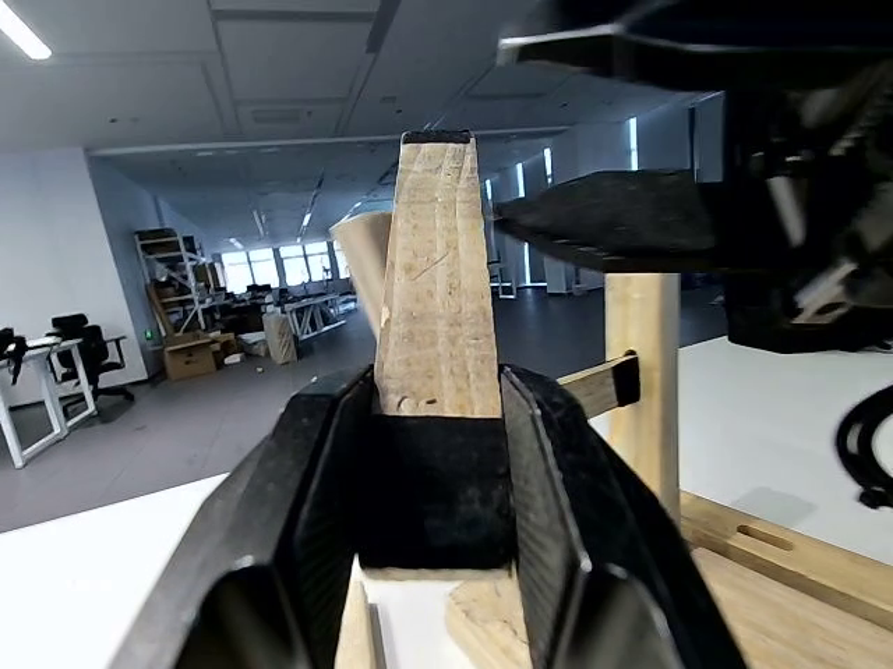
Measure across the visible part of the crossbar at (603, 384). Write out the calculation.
Actual size ~ 2.5 cm
Edges: (597, 367), (614, 409)
Size in pixels = sqrt((614 - 597)**2 + (409 - 367)**2) = 45 px
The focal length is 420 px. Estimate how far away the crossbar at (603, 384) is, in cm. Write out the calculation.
Depth = focal length * actual size / size in pixels = 420 * 2.5 / 45 = 23.3 cm
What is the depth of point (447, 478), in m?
0.081
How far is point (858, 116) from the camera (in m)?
0.084
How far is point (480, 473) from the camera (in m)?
0.082
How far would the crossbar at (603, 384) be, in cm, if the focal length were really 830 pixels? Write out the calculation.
Depth = focal length * actual size / size in pixels = 830 * 2.5 / 45 = 46.1 cm
